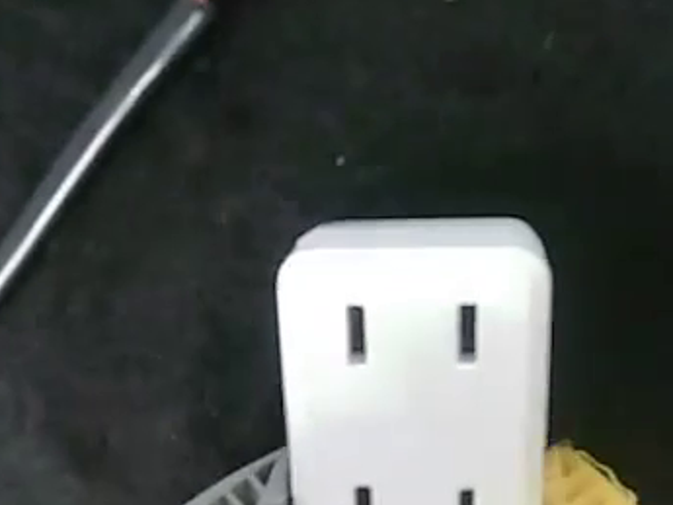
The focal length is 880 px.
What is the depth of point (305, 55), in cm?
11.9
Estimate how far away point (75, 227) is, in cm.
13.1
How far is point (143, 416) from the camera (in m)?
0.14
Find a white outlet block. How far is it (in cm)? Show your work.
Location: (418, 412)
Opposite edges: (287, 437), (545, 437)
Size in pixels = 545 - 287 = 258 px
Physical size ≈ 3.1 cm
Distance from the camera = focal length * physical size / size in pixels = 880 * 3.1 / 258 = 10.6 cm
